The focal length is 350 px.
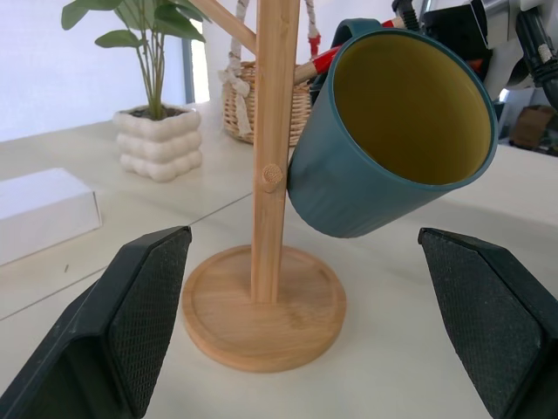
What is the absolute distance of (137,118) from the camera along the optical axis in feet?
1.398

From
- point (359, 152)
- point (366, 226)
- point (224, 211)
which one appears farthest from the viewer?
point (224, 211)

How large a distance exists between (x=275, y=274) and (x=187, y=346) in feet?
0.250

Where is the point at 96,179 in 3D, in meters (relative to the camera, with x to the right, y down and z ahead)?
(-0.236, -0.040, 0.444)

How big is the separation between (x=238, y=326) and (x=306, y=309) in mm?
50

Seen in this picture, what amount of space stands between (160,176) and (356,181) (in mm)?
349

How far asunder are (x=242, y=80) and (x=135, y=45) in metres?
0.169

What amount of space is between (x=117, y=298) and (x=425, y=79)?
0.172 metres

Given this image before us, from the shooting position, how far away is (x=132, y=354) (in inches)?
2.54

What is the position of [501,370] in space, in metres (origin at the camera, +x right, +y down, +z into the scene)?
(0.043, 0.031, 0.066)

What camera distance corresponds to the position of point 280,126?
0.187 m

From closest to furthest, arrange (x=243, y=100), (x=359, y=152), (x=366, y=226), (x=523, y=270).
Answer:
(x=523, y=270)
(x=359, y=152)
(x=366, y=226)
(x=243, y=100)

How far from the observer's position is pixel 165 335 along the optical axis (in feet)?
0.265

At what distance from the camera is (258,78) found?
176 millimetres

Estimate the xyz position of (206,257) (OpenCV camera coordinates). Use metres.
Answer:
(-0.066, 0.042, 0.312)

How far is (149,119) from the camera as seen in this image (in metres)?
0.449

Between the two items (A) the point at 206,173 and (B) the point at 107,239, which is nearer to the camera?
(B) the point at 107,239

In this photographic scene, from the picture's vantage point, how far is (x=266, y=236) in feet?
0.725

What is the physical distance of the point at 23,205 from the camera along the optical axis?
30.2 cm

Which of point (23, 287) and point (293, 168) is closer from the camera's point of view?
point (293, 168)

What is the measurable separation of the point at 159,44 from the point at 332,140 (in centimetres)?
37.2

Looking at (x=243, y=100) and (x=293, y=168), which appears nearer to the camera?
(x=293, y=168)

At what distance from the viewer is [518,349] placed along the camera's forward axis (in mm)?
62
